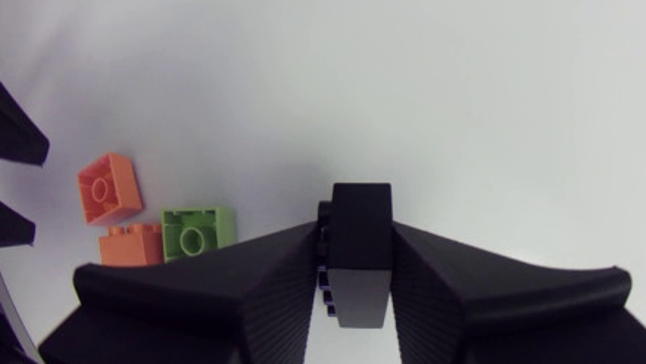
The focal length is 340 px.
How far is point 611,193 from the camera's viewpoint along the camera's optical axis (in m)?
0.14

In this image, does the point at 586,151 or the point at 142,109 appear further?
the point at 142,109

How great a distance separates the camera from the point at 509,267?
0.195ft

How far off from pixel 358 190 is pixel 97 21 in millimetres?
239

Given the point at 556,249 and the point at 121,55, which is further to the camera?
the point at 121,55

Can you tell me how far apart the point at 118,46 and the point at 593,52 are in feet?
1.05

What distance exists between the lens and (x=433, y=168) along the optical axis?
0.16 meters

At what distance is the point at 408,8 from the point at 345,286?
149 mm

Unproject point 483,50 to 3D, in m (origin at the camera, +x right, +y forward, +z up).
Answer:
(0.087, 0.158, 0.071)

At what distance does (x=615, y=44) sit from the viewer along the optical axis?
147 millimetres

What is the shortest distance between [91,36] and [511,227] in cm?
30.7

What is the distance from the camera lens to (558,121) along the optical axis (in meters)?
0.15

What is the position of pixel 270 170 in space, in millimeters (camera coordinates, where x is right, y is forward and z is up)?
(-26, 166, 6)

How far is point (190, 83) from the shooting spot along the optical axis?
0.581ft

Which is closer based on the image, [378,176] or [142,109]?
[378,176]

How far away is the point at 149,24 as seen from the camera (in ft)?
0.61

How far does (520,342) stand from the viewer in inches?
1.65

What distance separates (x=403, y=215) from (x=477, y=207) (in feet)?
0.12

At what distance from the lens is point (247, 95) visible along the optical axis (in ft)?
0.56

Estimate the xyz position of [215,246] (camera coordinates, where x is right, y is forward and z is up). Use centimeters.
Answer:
(-5.1, 15.2, -3.1)

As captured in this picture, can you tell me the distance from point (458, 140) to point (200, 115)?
13.7 centimetres
